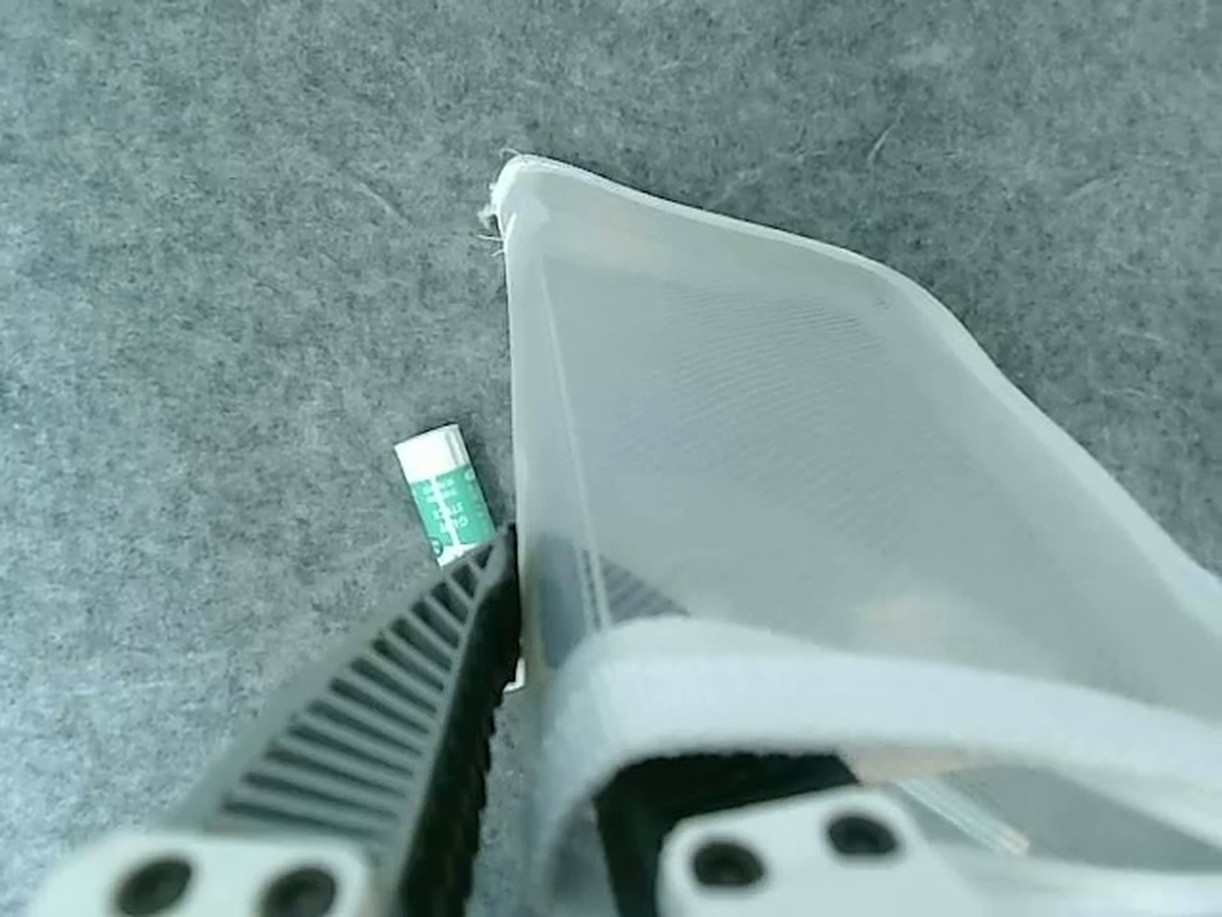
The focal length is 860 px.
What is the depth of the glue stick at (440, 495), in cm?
25.1
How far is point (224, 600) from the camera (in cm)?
25.7
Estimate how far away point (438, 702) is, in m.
0.09
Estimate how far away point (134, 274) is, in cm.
24.4
